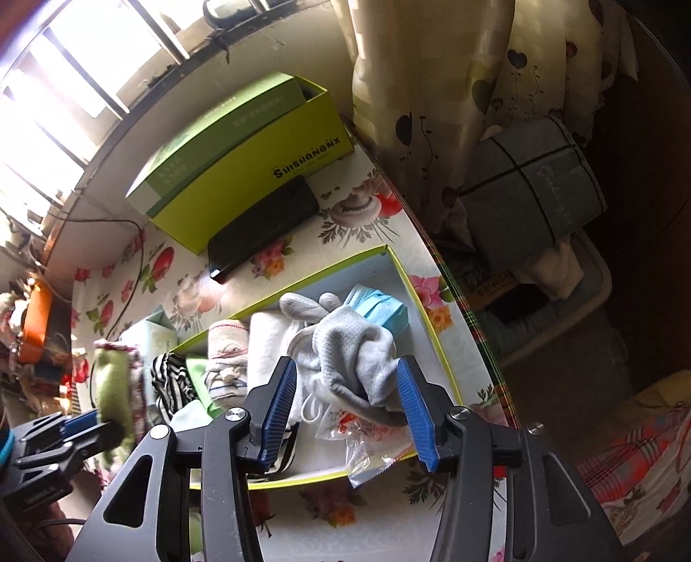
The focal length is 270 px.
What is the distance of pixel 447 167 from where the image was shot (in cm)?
31.7

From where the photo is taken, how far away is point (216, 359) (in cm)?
20.3

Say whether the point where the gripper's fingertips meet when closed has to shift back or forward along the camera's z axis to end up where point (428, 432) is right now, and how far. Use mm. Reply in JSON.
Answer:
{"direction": "back", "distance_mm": 56}

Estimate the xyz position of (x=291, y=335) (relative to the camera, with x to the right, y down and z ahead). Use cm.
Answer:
(-4.6, 3.5, 22.0)

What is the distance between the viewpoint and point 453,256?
479mm

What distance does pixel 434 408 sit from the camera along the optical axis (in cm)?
8.3

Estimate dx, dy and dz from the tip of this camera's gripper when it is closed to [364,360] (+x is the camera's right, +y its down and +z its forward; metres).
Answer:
(0.009, -0.002, 0.006)

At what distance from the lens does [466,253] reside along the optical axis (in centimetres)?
45.5

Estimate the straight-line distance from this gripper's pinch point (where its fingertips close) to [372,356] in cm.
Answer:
1.5

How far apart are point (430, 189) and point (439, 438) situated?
37.0 cm

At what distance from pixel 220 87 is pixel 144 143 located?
0.17 m

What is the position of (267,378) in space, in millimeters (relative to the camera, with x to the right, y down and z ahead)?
(-61, 67, 198)

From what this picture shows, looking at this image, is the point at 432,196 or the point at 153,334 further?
the point at 432,196

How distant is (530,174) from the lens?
0.36m

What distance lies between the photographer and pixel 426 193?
1.228 feet

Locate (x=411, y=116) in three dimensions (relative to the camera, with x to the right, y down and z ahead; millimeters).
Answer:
(84, -223, 272)

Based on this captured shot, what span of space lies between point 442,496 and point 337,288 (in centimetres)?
19.8

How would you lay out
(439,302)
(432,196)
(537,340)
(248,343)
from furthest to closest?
(537,340), (432,196), (248,343), (439,302)

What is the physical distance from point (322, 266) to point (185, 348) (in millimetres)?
176

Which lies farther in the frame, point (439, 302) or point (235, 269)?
point (235, 269)

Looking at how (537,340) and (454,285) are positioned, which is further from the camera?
(537,340)

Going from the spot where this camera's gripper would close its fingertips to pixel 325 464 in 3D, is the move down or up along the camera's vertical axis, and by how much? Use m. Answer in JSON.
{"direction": "down", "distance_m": 0.103}

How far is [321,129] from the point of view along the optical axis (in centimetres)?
27.8

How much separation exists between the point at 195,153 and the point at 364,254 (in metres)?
0.22

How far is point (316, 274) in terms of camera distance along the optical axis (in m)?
0.22

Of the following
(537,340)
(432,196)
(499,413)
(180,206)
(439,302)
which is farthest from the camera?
(537,340)

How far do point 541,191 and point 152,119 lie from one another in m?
0.69
